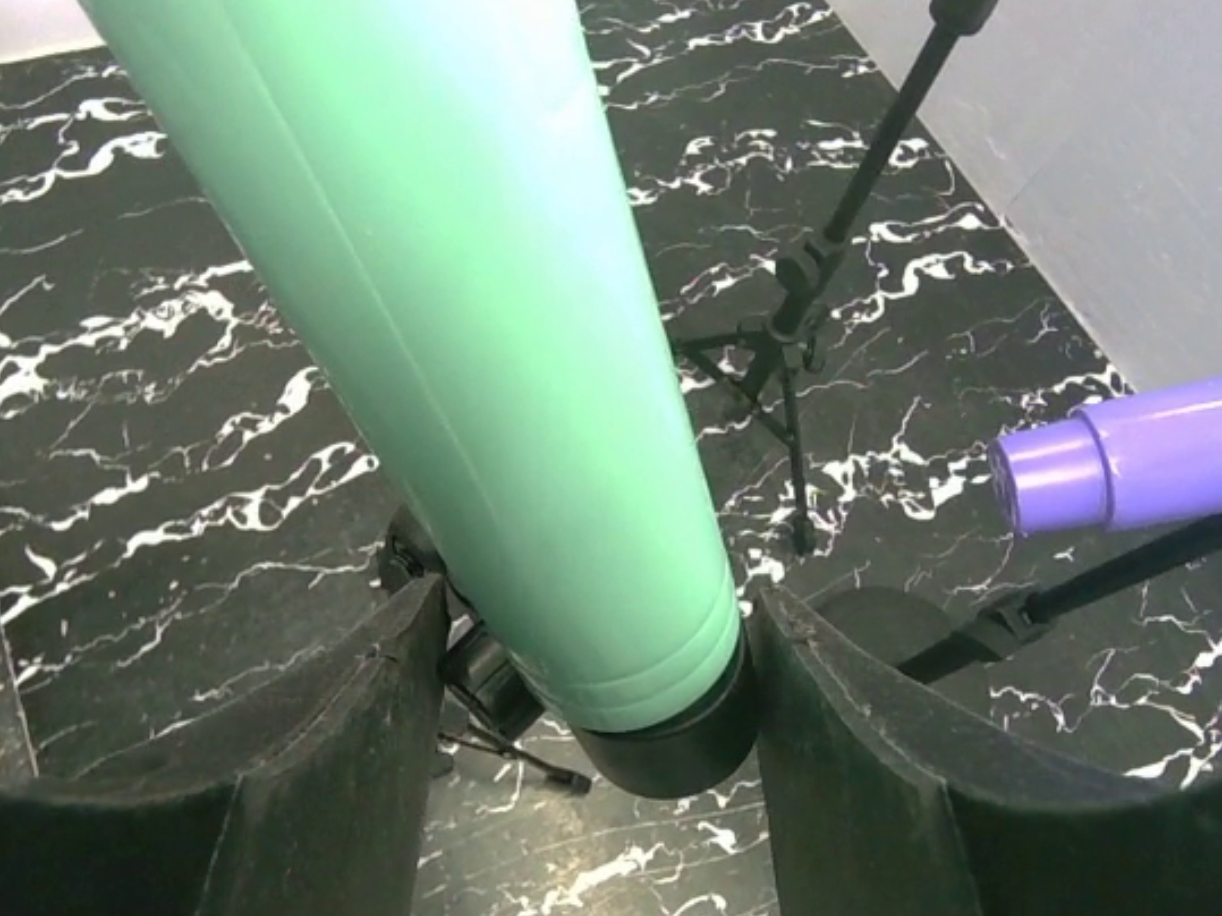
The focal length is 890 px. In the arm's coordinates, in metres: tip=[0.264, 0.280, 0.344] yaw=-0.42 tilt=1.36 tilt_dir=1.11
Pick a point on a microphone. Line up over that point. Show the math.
Microphone: pixel (377, 103)
Going straight down, the gripper lands at: (599, 603)
Offset right in the image ≈ -0.033 m
Offset up in the image ≈ 0.013 m
Image right, in the arm's axes = (cos(yaw), sin(yaw)) = (cos(-0.42), sin(-0.42)) = (0.913, -0.408)
Image up, in the arm's axes = (-sin(yaw), cos(yaw)) = (0.408, 0.913)
Move = offset right * image right + offset up * image up = -0.033 * (0.913, -0.408) + 0.013 * (0.408, 0.913) = (-0.025, 0.025) m
Target = tip + move = (0.264, 0.280) + (-0.025, 0.025) = (0.239, 0.305) m
Distance to move = sqrt((-0.025)^2 + 0.025^2) = 0.035 m
Lined up to begin with (within 0.02 m)? 0.035 >= 0.02, so no
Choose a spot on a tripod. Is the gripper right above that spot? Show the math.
Tripod: pixel (781, 341)
Going straight down, the gripper lands at: (599, 603)
Offset right in the image ≈ 0.133 m
Offset up in the image ≈ 0.244 m
Image right, in the arm's axes = (cos(yaw), sin(yaw)) = (cos(-0.42), sin(-0.42)) = (0.913, -0.408)
Image up, in the arm's axes = (-sin(yaw), cos(yaw)) = (0.408, 0.913)
Move = offset right * image right + offset up * image up = 0.133 * (0.913, -0.408) + 0.244 * (0.408, 0.913) = (0.221, 0.169) m
Target = tip + move = (0.264, 0.280) + (0.221, 0.169) = (0.485, 0.449) m
Distance to move = sqrt(0.221^2 + 0.169^2) = 0.278 m
Lined up (within 0.02 m)? 0.278 >= 0.02, so no
